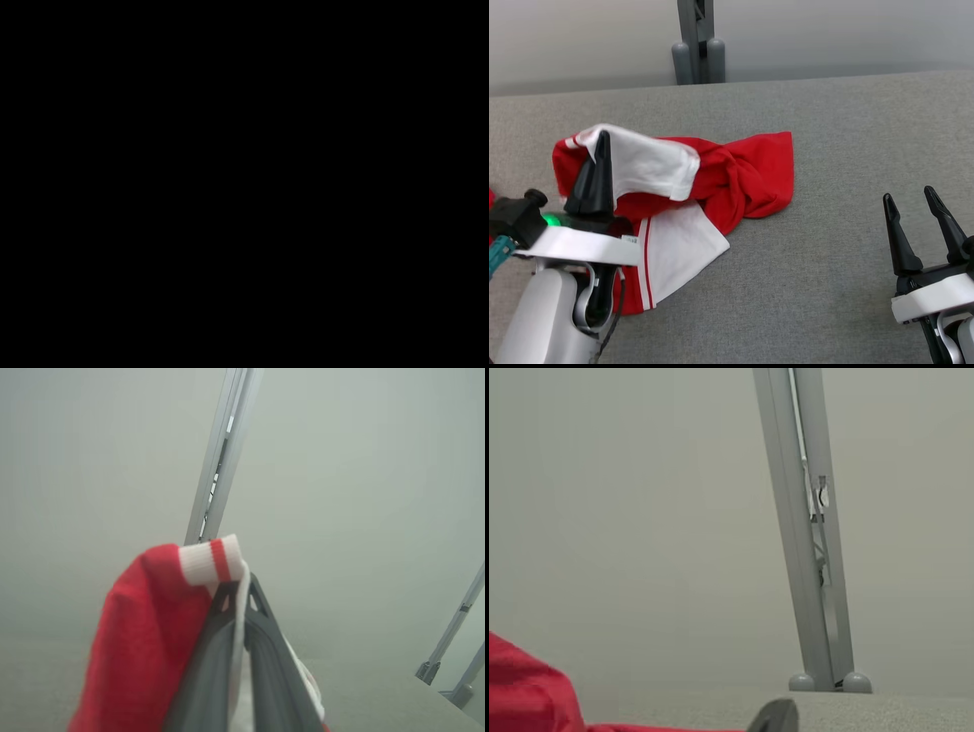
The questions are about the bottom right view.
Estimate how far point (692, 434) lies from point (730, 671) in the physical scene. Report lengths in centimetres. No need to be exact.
31 cm
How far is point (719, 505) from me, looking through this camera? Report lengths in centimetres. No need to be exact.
72 cm
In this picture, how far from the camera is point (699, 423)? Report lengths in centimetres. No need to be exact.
71 cm
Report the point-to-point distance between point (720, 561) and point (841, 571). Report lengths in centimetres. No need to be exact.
16 cm
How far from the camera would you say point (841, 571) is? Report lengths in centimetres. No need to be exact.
68 cm
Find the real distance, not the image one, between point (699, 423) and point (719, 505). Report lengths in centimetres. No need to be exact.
9 cm
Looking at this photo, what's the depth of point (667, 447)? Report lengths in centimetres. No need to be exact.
74 cm
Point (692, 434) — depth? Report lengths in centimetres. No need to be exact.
72 cm
